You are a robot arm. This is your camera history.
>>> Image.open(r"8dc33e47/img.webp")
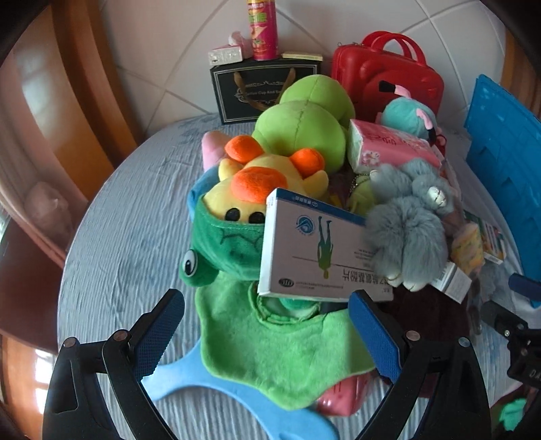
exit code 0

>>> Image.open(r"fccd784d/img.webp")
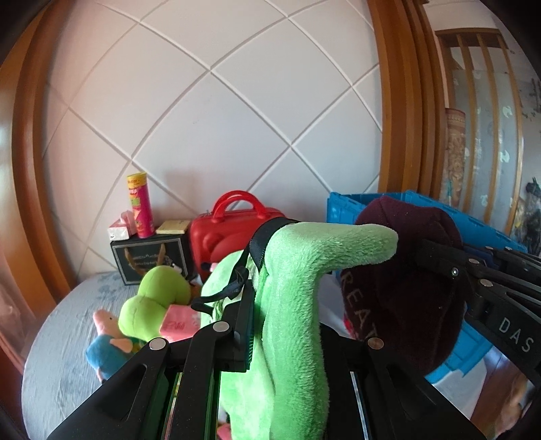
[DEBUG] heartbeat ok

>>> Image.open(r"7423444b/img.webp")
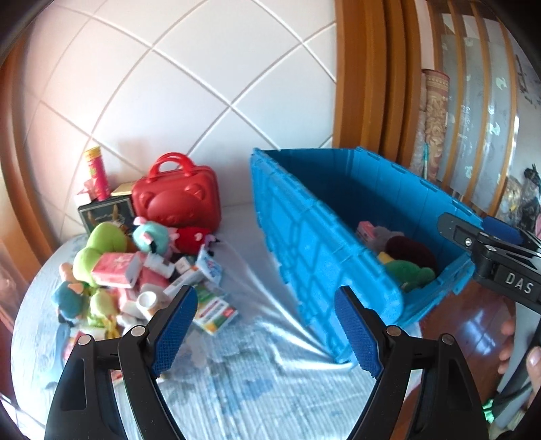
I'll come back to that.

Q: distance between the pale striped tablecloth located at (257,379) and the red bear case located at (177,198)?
54.3 cm.
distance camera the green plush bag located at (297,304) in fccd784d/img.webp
6.3 cm.
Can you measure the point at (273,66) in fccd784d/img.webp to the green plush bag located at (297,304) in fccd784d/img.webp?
83.2 cm.
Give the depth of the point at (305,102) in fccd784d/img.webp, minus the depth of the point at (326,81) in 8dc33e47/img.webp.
42.9 cm.
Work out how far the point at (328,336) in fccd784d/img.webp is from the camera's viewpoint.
7.2 cm.
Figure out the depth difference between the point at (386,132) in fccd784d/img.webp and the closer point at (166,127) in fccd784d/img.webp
13.7 cm.
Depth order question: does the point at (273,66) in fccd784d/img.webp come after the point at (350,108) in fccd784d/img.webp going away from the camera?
No.
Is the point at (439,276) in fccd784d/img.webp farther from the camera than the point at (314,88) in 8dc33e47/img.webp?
No.
